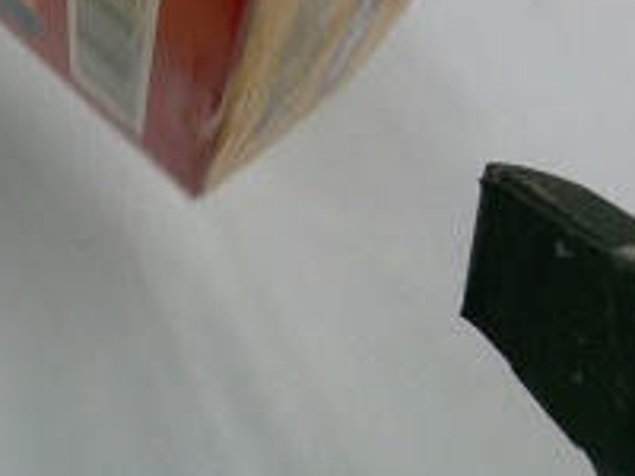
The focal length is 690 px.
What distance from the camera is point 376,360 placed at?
21.4cm

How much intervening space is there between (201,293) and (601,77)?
18.0cm

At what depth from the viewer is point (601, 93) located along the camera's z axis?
0.283 m

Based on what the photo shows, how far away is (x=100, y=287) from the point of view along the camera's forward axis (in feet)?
0.655

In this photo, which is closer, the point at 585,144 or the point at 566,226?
the point at 566,226

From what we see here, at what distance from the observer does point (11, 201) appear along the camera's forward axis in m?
0.202

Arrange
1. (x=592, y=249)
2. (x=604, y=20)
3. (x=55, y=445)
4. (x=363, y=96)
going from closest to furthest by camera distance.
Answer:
(x=592, y=249)
(x=55, y=445)
(x=363, y=96)
(x=604, y=20)

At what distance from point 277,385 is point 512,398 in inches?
2.77

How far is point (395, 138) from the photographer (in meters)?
0.249

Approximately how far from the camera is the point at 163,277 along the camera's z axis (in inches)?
8.10

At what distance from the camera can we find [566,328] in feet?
0.296

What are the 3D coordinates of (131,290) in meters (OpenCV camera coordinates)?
(-0.055, 0.016, 0.202)

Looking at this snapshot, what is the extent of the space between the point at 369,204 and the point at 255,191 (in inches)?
1.51

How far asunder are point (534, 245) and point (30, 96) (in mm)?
182

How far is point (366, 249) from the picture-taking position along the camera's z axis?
0.749 feet

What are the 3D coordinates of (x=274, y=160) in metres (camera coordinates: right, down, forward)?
(-0.015, -0.026, 0.233)

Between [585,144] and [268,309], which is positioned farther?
[585,144]

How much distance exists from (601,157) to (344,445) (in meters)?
0.144

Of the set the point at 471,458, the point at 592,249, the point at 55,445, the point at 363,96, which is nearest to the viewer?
the point at 592,249

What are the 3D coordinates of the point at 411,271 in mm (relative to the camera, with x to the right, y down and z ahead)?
(28, 10, 229)

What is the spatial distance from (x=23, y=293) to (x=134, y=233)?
3.8cm

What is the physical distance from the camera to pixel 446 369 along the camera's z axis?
219mm

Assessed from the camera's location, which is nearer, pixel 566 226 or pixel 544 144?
pixel 566 226
